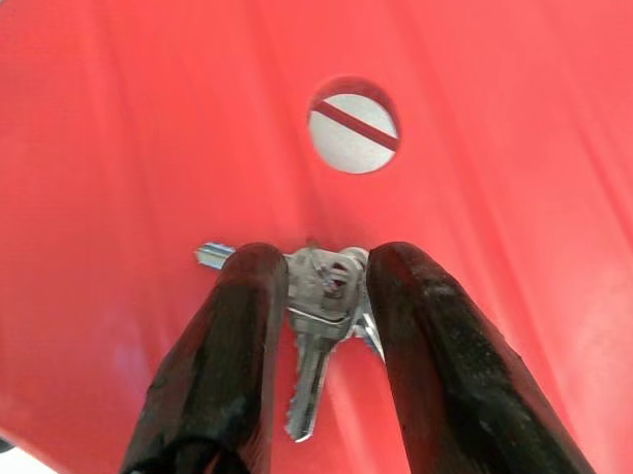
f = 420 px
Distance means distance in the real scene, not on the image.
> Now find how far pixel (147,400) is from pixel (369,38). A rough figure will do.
Around 5 inches
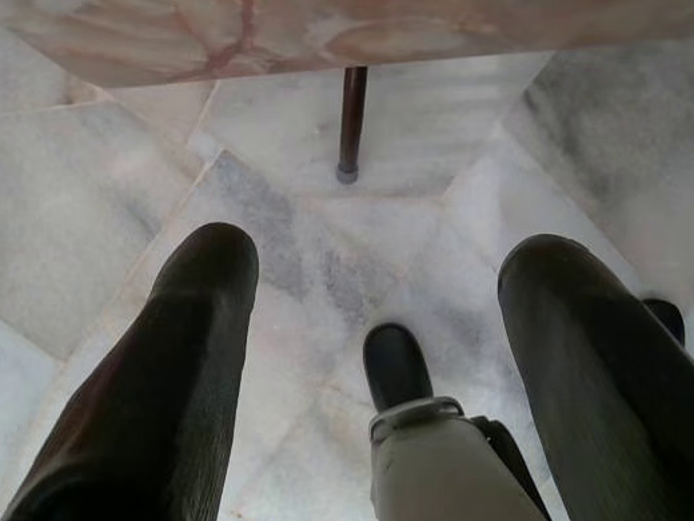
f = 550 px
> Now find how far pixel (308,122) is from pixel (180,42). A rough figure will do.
Around 13 inches
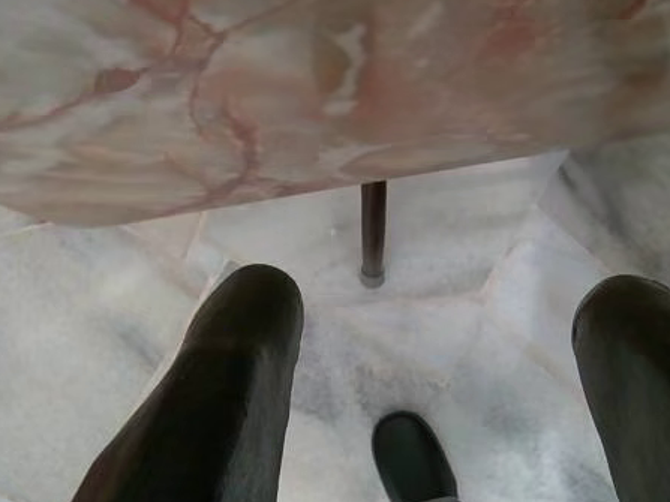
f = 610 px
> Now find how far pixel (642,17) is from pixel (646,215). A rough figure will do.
Around 19 inches
